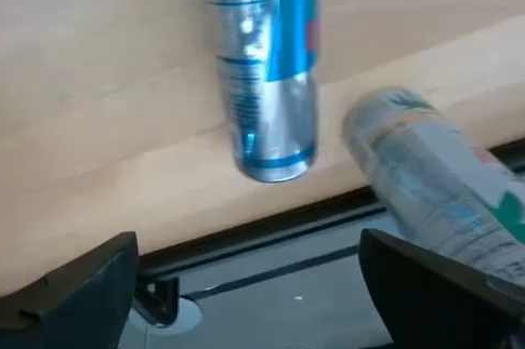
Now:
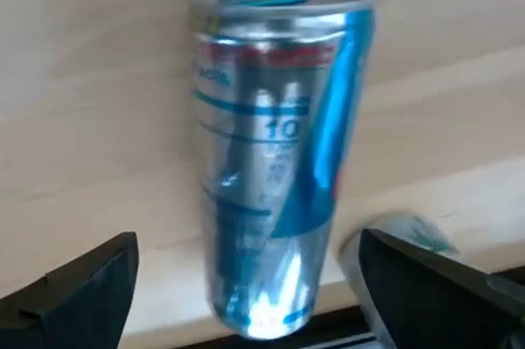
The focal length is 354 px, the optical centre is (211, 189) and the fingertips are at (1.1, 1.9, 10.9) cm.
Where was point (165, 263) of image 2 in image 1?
[203, 150]
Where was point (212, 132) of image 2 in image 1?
[217, 5]
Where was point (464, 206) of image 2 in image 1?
[448, 79]
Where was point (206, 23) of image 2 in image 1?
out of view
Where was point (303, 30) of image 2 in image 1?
out of view
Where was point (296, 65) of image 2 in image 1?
out of view
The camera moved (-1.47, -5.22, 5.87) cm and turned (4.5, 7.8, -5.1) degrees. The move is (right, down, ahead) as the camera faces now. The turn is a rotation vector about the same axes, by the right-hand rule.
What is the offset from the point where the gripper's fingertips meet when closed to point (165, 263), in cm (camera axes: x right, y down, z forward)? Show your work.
Same point in image 1: (203, 150)
Lens distortion: small
With the camera's turn undone = (203, 150) rotated by (-4.5, -7.8, 5.1) degrees = (157, 175)
Shift in y = 175 − 263 = -88 px
Pixels from centre = 175 − 189 = -14 px
Depth = (focal length × move down − pixels from centre × move ahead) ÷ shift = (354 × (-5.22) − (-14) × 5.87) ÷ (-88) = (-1847.88 − (-82.18)) ÷ (-88) = -1765.7 ÷ (-88) = 20.1 cm
Right of the camera = (x − centre x) × depth ÷ focal length = (165 − 211) × 20.1 ÷ 354 = -2.6 cm
Down from the camera = (y − centre y) × depth ÷ focal length = (263 − 189) × 20.1 ÷ 354 = 4.2 cm
Offset = (right, down, depth) − fingertips = (-2.6, 4.2, 20.1) − (1.1, 1.9, 10.9) = (-3.7, 2.3, 9.2) cm
Would the fingertips close on that exact spot? no
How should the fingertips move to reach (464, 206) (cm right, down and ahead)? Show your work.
Same point in image 1: (448, 79)
Lens distortion: small
With the camera's turn undone = (448, 79) rotated by (-4.5, -7.8, 5.1) degrees = (387, 133)
Shift in x = 387 − 464 = -77 px
Pixels from centre = 387 − 211 = 176 px
Depth = (focal length × move right − pixels from centre × move ahead) ÷ shift = (354 × (-1.47) − 176 × 5.87) ÷ (-77) = (-520.38 − 1033.12) ÷ (-77) = -1553.5 ÷ (-77) = 20.2 cm
Right of the camera ≈ 14.7 cm
Down from the camera ≈ 1.0 cm
Offset = (right, down, depth) − fingertips = (14.7, 1.0, 20.2) − (1.1, 1.9, 10.9) = (13.6, -0.9, 9.3) cm
Would the fingertips close on that exact spot? no
